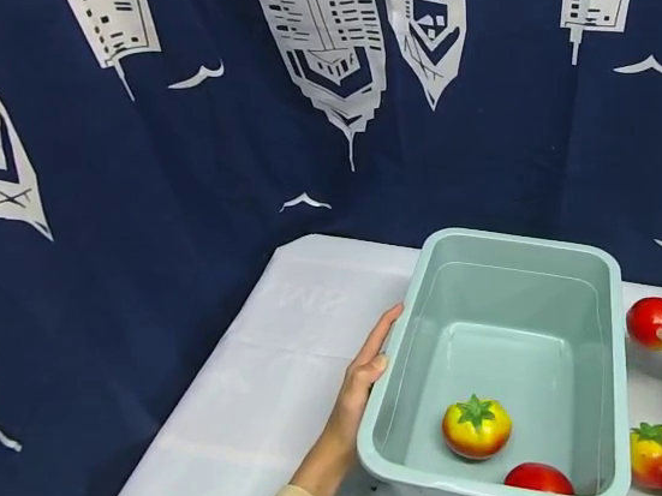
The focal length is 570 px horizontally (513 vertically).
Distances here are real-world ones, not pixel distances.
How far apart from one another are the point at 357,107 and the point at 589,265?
1.178 feet

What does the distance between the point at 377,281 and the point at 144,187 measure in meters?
0.379

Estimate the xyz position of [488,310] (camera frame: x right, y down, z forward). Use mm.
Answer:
(208, 94, 751)

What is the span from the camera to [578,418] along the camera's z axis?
65.4cm

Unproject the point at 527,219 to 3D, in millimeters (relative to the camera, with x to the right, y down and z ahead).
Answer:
(262, -41, 742)

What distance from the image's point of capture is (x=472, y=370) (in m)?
0.757

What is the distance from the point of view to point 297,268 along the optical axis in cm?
91.1

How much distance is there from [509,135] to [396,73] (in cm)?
16.1

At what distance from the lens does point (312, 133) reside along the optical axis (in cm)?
80.5

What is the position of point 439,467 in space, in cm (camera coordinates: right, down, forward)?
(12.0, 26.3, 64.5)

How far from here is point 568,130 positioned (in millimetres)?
628

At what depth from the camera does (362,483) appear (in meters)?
0.659

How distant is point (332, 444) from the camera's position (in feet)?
1.837

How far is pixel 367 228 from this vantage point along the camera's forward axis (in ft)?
2.859

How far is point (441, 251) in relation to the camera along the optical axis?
676 millimetres
